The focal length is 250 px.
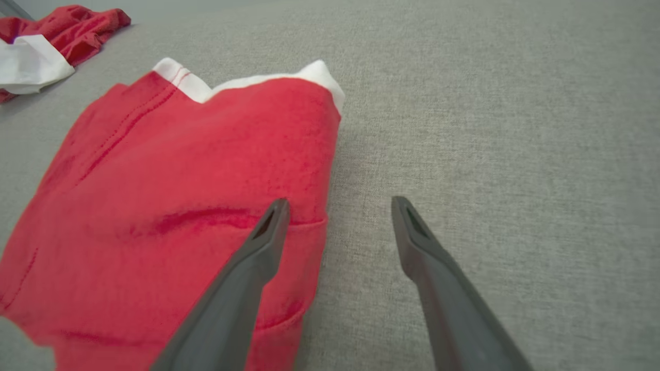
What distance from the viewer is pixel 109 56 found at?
11.75 inches

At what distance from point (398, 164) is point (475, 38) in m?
0.124

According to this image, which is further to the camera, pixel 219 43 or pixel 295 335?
pixel 219 43

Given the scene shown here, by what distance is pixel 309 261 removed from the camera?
0.109 metres

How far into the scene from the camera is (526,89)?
0.154m

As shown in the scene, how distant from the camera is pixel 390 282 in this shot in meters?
0.120

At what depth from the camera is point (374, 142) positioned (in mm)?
156

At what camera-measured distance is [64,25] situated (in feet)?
1.041

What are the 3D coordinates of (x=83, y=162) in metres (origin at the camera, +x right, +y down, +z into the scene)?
(-0.128, -0.011, 0.128)

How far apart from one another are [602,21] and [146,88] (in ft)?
1.044

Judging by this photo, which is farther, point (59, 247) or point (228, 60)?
point (228, 60)

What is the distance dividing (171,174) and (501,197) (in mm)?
158

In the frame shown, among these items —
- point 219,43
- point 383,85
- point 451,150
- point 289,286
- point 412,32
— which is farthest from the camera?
point 219,43

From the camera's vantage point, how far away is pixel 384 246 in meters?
0.127

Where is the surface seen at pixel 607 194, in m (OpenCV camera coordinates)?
(0.136, 0.005, 0.118)

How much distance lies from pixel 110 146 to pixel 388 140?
0.153 meters

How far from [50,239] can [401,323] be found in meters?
0.171

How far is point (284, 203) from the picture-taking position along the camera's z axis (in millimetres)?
100

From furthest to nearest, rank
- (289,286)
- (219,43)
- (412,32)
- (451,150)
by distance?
1. (219,43)
2. (412,32)
3. (451,150)
4. (289,286)

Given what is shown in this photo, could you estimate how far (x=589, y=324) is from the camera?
0.323ft

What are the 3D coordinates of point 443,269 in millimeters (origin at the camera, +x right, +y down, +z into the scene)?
(33, 24, 72)

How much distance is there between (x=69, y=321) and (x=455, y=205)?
19.0 cm

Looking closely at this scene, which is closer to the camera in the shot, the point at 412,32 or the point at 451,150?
the point at 451,150
